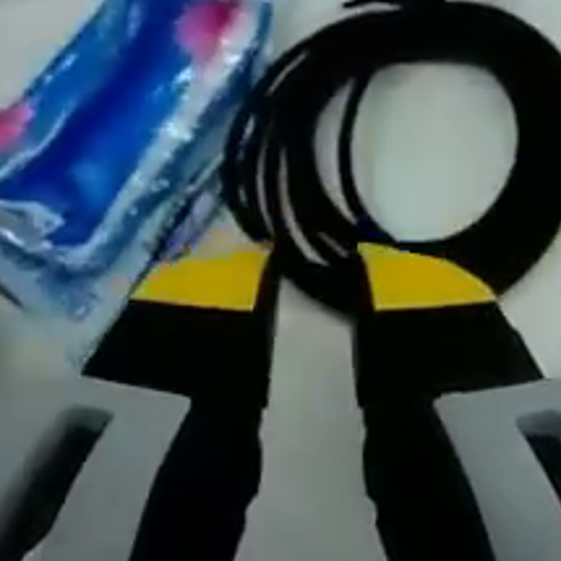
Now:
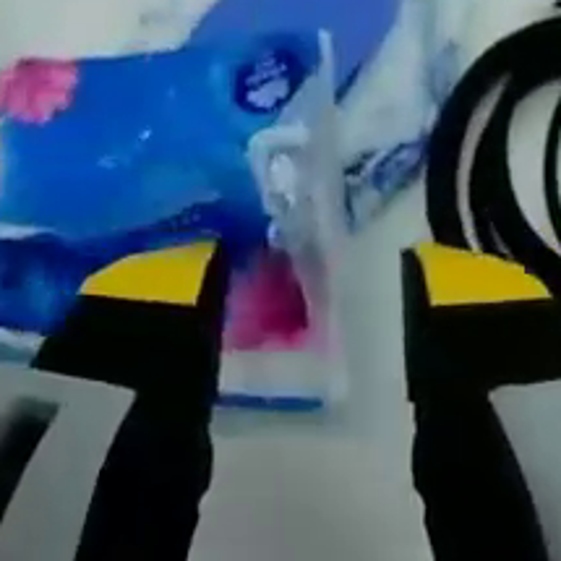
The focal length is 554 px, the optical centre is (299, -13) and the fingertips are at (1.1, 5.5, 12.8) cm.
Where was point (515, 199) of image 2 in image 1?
[325, 193]
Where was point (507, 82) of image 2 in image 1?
[305, 87]
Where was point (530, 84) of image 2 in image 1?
[336, 85]
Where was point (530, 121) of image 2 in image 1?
[329, 120]
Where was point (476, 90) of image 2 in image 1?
[275, 99]
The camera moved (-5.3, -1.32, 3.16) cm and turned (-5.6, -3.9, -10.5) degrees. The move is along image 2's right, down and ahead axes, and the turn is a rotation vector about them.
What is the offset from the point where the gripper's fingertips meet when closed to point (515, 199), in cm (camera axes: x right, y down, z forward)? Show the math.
Same point in image 1: (325, 193)
Lens distortion: too large to triangulate
Estimated depth: about 14.0 cm
Right of the camera: about 6.1 cm
Down from the camera: about 6.0 cm
From the fingertips = (right, down, depth) - fingertips = (6.1, 6.0, 14.0) - (1.1, 5.5, 12.8) = (5.0, 0.5, 1.2) cm
Between the fingers? maybe
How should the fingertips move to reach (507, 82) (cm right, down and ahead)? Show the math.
Same point in image 1: (305, 87)
Lens distortion: significant, but it mostly cancels in the depth
With the camera's turn undone = (305, 87) rotated by (5.6, 3.9, 10.5) degrees = (329, 35)
Disparity in x = 329 - 507 = -178 px
Pixels from centre = 329 - 299 = 30 px
Depth = (focal length * move right - pixels from centre * move ahead) / disparity = (554 * (-5.3) - 30 * 3.16) / (-178) = (-2936.2 - 94.8) / (-178) = -3031 / (-178) = 17.0 cm
Right of the camera: about 6.8 cm
Down from the camera: about 3.1 cm
From the fingertips = (right, down, depth) - fingertips = (6.8, 3.1, 17.0) - (1.1, 5.5, 12.8) = (5.7, -2.4, 4.2) cm
Between the fingers? no
